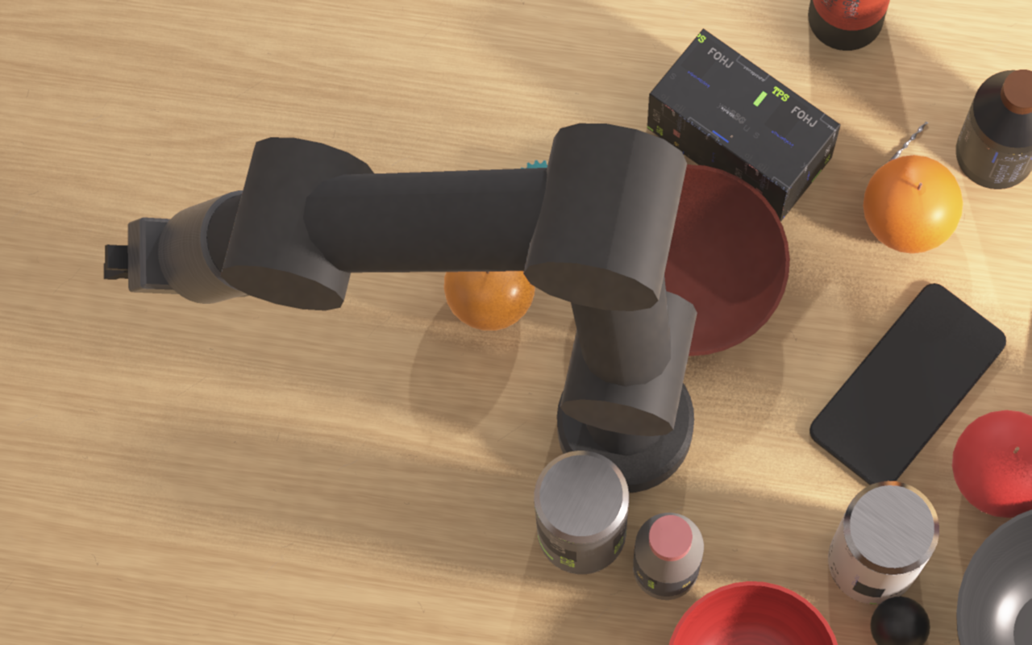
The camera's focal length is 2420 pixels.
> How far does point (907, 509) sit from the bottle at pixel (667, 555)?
0.17 m
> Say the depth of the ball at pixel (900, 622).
1.73 m
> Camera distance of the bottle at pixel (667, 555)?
1.68 m
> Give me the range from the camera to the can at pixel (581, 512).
1.68 m
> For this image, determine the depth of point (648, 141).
1.35 m
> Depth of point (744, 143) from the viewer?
1.81 m
